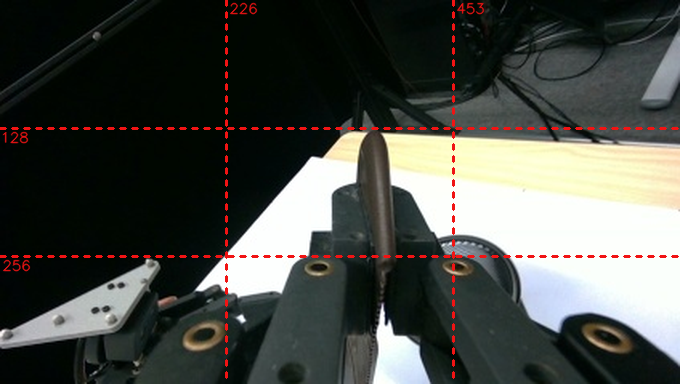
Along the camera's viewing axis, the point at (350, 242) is 0.079 m out.
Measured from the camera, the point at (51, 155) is 0.957 m away.
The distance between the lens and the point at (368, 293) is 0.081 m.
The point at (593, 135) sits 1.138 m from the camera.
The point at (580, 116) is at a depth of 1.225 m.
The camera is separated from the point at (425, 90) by 1.716 m.
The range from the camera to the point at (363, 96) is 1.590 m.
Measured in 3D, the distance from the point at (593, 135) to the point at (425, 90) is 0.773 m.
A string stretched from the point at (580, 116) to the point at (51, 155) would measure 1.676 m.
